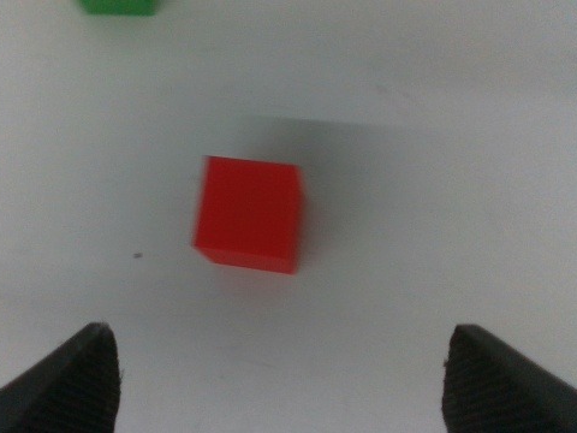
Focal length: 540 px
Can you tell me the distance from the gripper's fingers to the red cube at column 247, row 230? Use mm.
151
